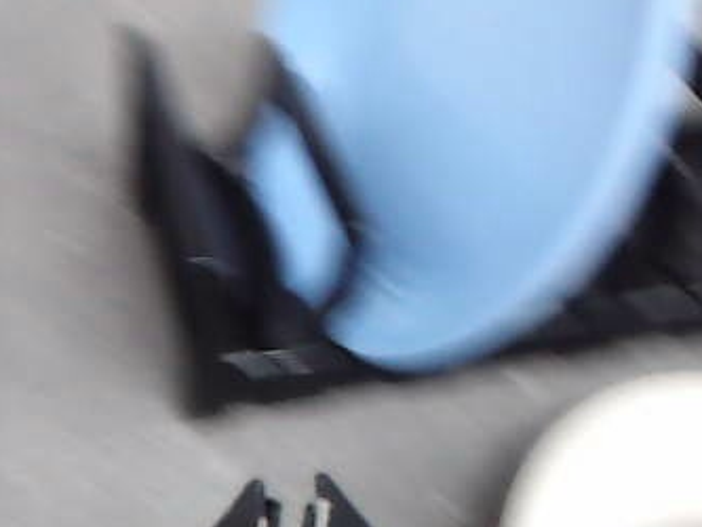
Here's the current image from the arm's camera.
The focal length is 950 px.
Operator: Between the plate near (622, 515) and point (197, 291), what's the distance?
Robot: approx. 16.3cm
Operator: Give me the range from the camera to the plate near (622, 515).
Robot: approx. 33.0cm
Operator: depth from camera for point (34, 355)
Robot: approx. 34.0cm
Operator: Estimate the real-world distance between point (76, 205) and point (386, 479).
Robot: approx. 17.5cm
Operator: From the camera, how far is point (625, 264)?
Robot: approx. 37.3cm
Operator: distance from camera to point (178, 186)?
Robot: approx. 30.3cm
Operator: How far would I have to move to get from point (384, 144) to point (178, 186) in a straight line?
Robot: approx. 9.9cm
Operator: Tell me how far it is between point (34, 355) and point (625, 264).
Robot: approx. 22.3cm
